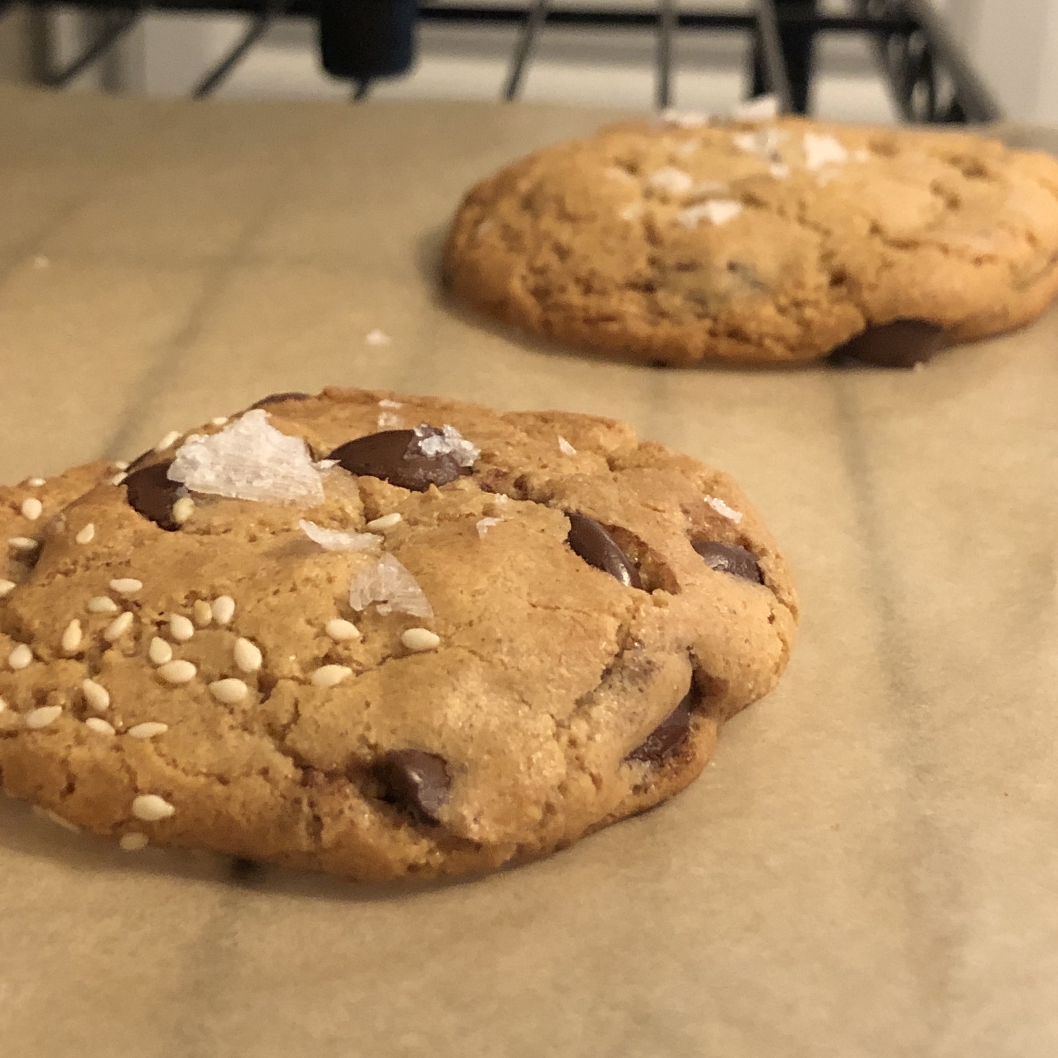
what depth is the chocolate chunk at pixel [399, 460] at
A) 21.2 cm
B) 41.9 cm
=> A) 21.2 cm
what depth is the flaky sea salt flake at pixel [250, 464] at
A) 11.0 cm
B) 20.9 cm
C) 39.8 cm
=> B) 20.9 cm
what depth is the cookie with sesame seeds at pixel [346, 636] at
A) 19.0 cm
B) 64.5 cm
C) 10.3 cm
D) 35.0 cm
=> A) 19.0 cm
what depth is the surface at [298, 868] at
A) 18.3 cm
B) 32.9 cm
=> A) 18.3 cm
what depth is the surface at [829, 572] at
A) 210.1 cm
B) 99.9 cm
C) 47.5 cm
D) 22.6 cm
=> D) 22.6 cm
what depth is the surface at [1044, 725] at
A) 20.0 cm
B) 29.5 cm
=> A) 20.0 cm
